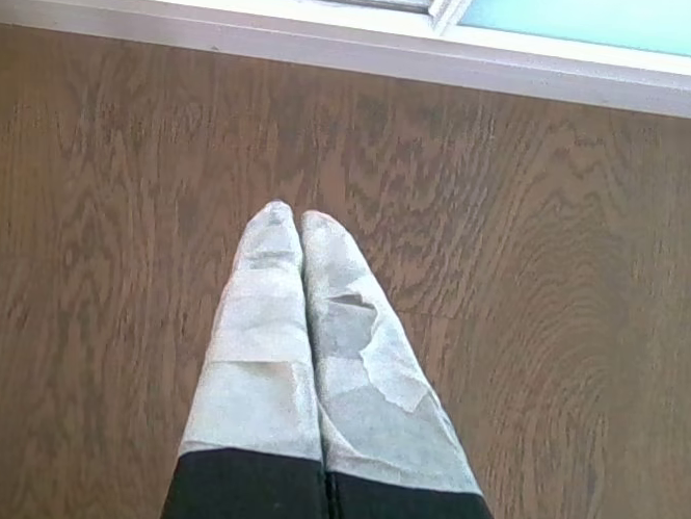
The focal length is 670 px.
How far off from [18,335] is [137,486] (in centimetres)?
17.9

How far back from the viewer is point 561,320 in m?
0.684

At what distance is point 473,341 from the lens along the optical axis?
0.665m

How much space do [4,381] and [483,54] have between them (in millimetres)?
524

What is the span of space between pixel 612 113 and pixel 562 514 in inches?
15.40

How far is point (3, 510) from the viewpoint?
561 mm

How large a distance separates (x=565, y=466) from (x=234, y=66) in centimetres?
49.9

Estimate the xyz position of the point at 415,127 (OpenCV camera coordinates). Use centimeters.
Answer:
(6.5, -12.8, 67.0)

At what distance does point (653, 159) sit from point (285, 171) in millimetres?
366

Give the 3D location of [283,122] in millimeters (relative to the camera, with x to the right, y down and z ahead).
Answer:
(-62, -133, 647)

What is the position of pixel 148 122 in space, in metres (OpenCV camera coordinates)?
(-0.191, -0.133, 0.623)

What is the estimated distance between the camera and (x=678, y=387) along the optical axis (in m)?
0.703

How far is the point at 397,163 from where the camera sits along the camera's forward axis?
2.177 feet

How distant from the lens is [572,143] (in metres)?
0.698

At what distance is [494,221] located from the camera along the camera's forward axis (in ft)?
2.223

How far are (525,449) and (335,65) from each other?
41.1 centimetres

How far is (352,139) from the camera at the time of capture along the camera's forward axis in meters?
0.658

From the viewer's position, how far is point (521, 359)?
26.49 inches
